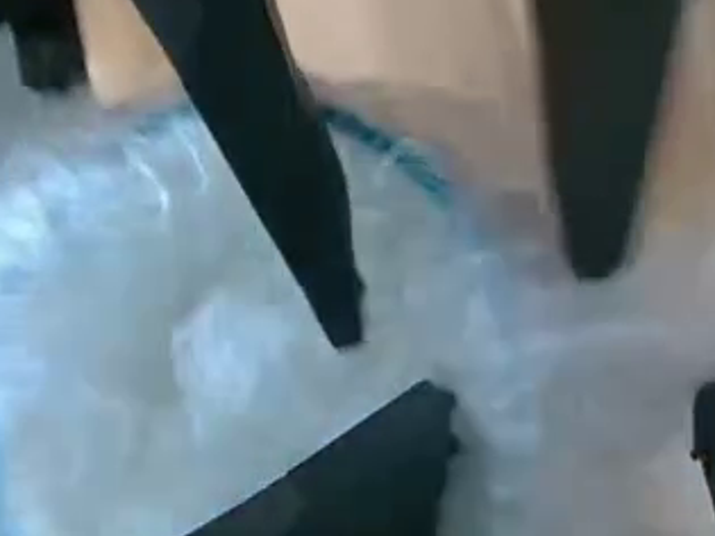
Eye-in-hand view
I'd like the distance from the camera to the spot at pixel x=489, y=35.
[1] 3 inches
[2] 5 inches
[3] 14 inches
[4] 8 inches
[4] 8 inches
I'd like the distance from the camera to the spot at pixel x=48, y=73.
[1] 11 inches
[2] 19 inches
[1] 11 inches
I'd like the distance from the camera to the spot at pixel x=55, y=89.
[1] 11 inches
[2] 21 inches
[1] 11 inches
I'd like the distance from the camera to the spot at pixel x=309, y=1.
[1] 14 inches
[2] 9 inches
[2] 9 inches
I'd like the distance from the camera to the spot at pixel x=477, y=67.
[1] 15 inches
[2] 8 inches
[2] 8 inches
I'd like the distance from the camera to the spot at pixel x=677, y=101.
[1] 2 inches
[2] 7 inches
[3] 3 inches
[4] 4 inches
[2] 7 inches
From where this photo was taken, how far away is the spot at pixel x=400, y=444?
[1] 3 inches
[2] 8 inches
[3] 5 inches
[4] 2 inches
[1] 3 inches
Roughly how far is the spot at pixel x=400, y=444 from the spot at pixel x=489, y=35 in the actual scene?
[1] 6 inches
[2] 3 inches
[1] 6 inches
